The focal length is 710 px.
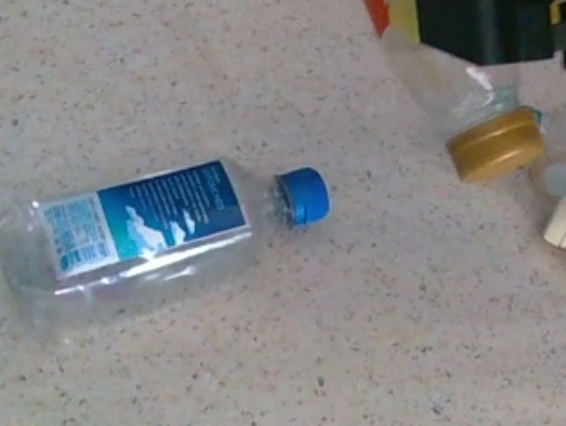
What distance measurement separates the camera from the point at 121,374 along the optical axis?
36.7cm

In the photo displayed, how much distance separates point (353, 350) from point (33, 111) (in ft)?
0.774

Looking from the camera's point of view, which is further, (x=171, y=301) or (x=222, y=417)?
(x=171, y=301)

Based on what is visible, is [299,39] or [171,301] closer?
[171,301]

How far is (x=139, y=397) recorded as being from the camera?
36.2cm

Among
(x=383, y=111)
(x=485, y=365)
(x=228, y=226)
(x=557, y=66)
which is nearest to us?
(x=228, y=226)

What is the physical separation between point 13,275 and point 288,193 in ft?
0.451

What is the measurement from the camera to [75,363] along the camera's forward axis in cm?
36.8

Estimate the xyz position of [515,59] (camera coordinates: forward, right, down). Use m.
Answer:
(0.233, 0.079, -0.053)

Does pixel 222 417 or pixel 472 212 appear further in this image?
pixel 472 212

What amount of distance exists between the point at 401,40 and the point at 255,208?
0.395 feet

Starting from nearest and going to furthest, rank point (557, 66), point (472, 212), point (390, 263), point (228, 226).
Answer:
point (228, 226)
point (390, 263)
point (472, 212)
point (557, 66)

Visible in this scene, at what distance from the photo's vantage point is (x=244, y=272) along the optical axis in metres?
0.405

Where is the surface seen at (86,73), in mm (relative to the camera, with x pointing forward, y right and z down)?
(467, -121, -87)

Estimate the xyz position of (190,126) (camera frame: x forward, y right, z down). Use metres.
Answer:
(0.455, -0.056, -0.054)

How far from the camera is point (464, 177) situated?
0.292 m

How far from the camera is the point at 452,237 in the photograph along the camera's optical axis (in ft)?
1.423

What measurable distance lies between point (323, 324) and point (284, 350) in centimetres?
2.6

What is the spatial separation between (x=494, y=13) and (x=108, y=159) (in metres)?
0.269

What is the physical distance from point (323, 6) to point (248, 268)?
229 millimetres

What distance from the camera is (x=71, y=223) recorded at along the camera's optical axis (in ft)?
1.147

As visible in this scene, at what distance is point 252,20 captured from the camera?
513 mm

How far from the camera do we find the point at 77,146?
437mm
